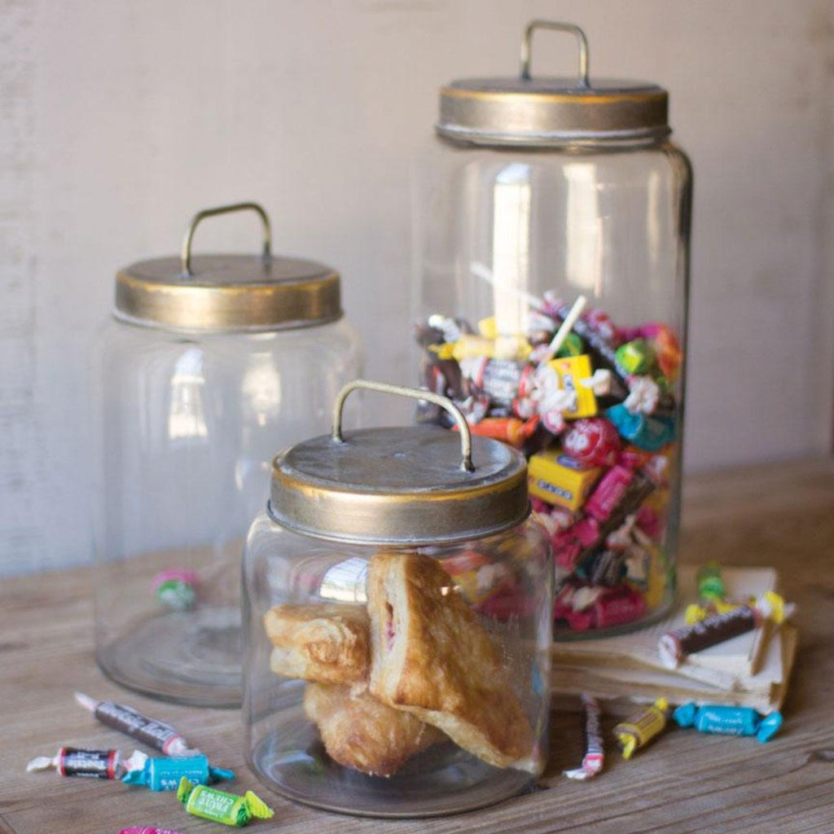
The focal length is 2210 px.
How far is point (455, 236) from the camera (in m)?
1.49
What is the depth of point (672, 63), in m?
1.80
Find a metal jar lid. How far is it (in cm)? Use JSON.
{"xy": [400, 482], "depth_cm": 118.5}
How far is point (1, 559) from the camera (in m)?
1.62
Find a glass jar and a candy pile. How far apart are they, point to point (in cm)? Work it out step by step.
Glass jar: at (566, 313), depth ~ 141.0 cm
Candy pile: at (577, 441), depth ~ 136.8 cm
Offset in the image plane ~ 8.1 cm
Depth offset = 141.0 - 136.8 = 4.2 cm
Straight-line distance = sqrt(offset in the image plane**2 + depth offset**2) = sqrt(8.1**2 + 4.2**2) = 9.1 cm
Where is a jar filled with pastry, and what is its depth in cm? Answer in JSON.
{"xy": [397, 621], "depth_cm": 118.0}
